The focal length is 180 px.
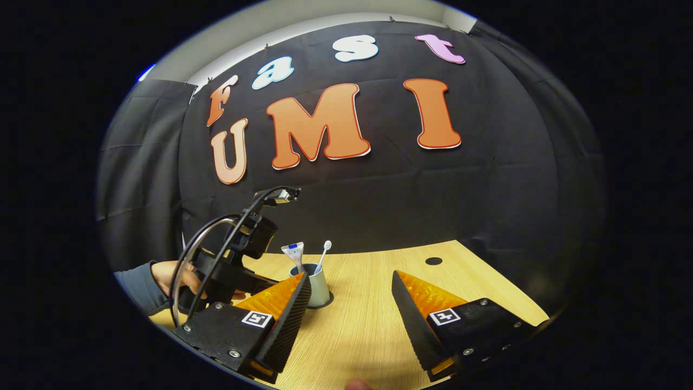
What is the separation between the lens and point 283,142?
576 mm

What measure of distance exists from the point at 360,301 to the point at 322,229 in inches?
13.65

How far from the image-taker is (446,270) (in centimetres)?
38.5

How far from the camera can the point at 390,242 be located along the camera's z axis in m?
0.589

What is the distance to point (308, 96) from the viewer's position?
0.517 m

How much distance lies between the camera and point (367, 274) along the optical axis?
1.508 ft

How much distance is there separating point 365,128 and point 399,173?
0.643 feet

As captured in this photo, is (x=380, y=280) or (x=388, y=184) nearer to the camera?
(x=380, y=280)

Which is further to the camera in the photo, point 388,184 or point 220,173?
point 220,173

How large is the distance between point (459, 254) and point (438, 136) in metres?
0.429

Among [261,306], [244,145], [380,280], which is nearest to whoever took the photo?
[261,306]

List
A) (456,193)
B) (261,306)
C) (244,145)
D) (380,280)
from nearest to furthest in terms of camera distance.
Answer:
(261,306) → (380,280) → (456,193) → (244,145)

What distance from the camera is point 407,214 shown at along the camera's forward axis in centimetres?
55.2

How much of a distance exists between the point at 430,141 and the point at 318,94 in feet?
1.398

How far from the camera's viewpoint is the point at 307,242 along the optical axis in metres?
0.665

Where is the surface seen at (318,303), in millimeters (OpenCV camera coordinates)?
(-71, 279, 338)

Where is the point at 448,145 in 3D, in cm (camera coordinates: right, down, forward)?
(32.0, -19.4, 46.5)

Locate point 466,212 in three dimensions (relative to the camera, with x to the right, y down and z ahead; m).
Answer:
(0.415, 0.050, 0.505)

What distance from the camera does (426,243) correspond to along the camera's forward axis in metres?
0.561

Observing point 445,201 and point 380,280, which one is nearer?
point 380,280

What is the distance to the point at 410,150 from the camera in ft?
1.634

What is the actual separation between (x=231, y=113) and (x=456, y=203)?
42.04 inches

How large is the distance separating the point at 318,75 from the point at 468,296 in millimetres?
902
